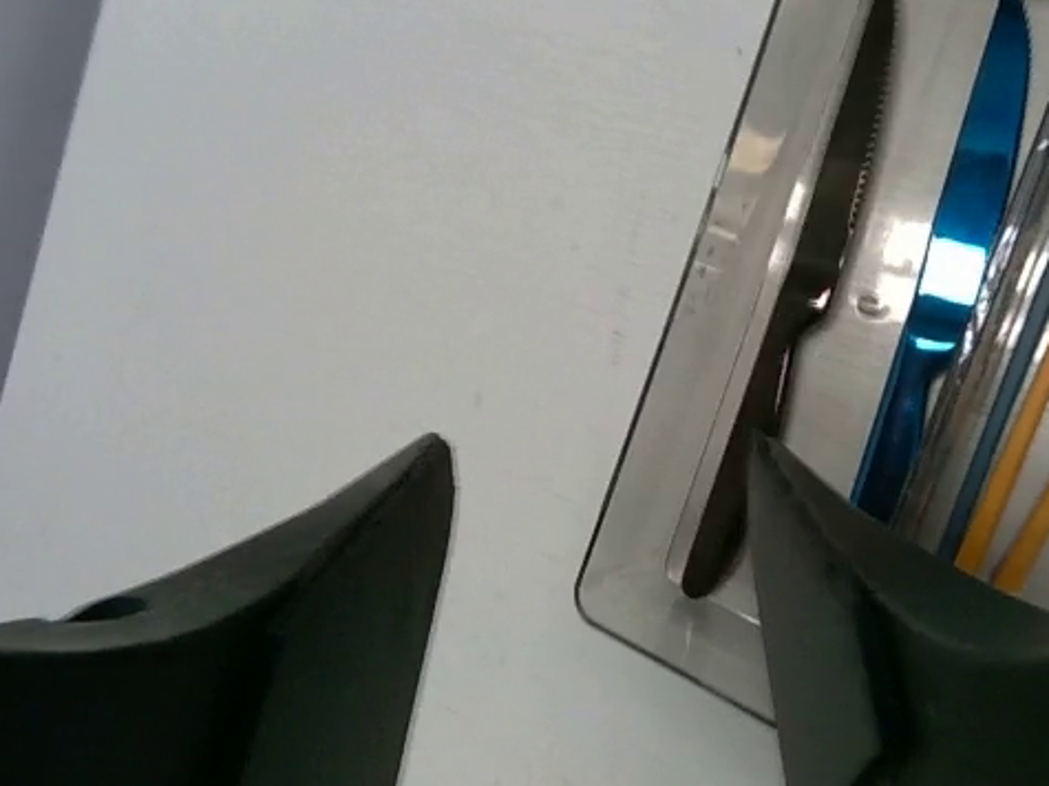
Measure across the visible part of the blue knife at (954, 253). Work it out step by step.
Physical size: about 1.8 cm
Opposite edges: (927, 245), (986, 263)
Size in the image = sqrt((986 - 927)^2 + (263 - 245)^2) = 62 px
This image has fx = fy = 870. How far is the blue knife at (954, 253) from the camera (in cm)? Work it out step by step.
Distance from the camera = focal length * physical size / size in the image = 870 * 1.8 / 62 = 25.3 cm
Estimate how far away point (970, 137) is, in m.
0.264
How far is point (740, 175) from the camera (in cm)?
27.1
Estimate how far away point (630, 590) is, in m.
0.310
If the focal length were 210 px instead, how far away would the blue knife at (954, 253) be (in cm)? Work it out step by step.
Distance from the camera = focal length * physical size / size in the image = 210 * 1.8 / 62 = 6.1 cm
